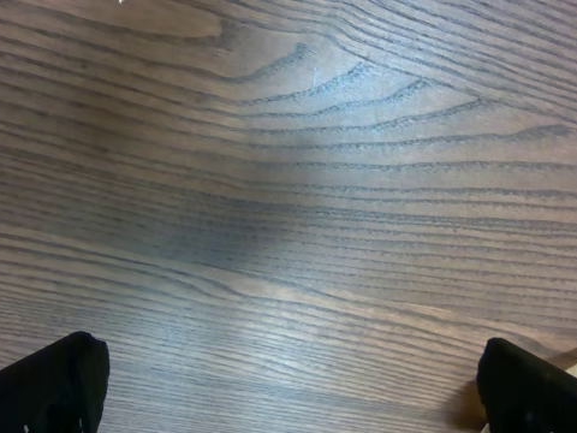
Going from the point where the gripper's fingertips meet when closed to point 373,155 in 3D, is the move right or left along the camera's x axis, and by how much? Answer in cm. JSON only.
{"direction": "right", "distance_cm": 4.4}

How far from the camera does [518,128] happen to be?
20.3cm

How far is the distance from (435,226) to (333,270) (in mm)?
62

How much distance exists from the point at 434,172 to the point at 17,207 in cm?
21.5

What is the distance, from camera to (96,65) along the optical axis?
17.7cm

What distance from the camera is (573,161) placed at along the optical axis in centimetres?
21.1

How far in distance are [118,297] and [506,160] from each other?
8.80 inches

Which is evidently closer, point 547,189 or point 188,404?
point 547,189

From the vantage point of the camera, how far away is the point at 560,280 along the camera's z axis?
0.771 ft

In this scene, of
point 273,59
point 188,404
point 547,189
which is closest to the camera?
point 273,59

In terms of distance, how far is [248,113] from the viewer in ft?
0.62

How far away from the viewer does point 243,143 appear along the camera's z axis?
0.635ft

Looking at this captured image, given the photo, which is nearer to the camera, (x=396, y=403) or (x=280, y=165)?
(x=280, y=165)

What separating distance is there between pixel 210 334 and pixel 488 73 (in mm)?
204

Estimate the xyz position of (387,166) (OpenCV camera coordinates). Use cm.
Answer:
(5.2, -2.6, 20.4)

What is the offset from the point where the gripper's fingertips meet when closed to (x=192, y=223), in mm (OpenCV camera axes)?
(-49, -31, 109)

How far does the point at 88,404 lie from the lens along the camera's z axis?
91mm

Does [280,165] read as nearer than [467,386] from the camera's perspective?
Yes

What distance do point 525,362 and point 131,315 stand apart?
0.20 metres

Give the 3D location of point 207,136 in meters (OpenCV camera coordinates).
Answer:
(-0.040, -0.039, 0.191)

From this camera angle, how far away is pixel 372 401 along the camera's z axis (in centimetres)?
25.3

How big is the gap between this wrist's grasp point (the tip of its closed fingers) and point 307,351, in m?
0.15

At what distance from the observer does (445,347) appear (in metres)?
0.24

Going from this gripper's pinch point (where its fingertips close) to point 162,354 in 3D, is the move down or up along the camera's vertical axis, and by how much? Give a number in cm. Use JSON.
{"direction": "down", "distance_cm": 4.7}

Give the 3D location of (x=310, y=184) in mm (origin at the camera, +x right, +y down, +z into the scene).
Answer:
(11, -17, 203)

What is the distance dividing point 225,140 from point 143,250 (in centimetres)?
7.4

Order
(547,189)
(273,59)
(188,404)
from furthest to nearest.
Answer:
(188,404) > (547,189) > (273,59)
